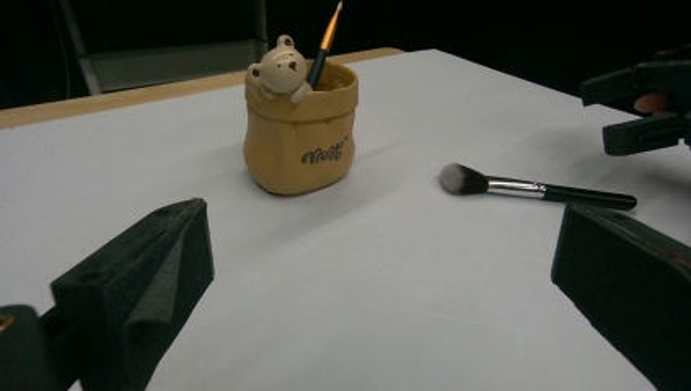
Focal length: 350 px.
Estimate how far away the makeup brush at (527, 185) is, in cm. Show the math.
True span ≈ 15.0 cm
Endpoints: (438, 177), (627, 194)
Apparent span = sqrt((627 - 438)^2 + (194 - 177)^2) = 190 px
Distance = focal length * true span / apparent span = 350 * 15.0 / 190 = 27.6 cm
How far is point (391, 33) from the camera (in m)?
1.447
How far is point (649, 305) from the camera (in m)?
0.065
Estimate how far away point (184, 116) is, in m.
0.349
